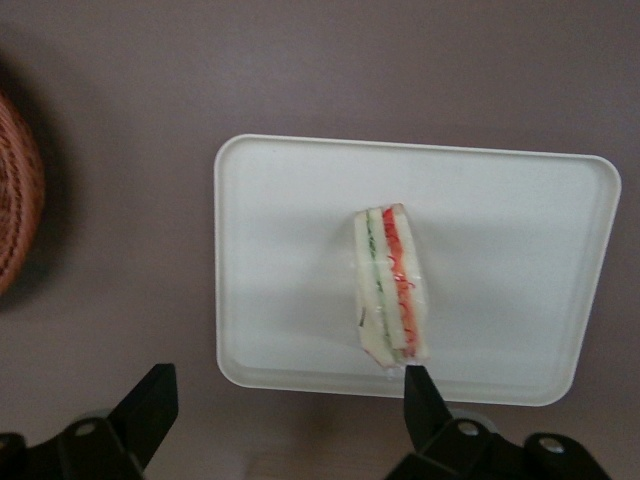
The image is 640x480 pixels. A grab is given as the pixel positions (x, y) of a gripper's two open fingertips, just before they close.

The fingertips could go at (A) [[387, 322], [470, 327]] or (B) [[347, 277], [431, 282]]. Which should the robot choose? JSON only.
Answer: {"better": "B", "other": "finger_hits_object"}

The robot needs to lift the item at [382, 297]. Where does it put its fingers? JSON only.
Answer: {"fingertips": [[346, 288], [432, 285]]}

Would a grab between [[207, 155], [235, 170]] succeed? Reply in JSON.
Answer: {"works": true}

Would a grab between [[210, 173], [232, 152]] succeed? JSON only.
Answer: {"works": false, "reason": "finger_hits_object"}

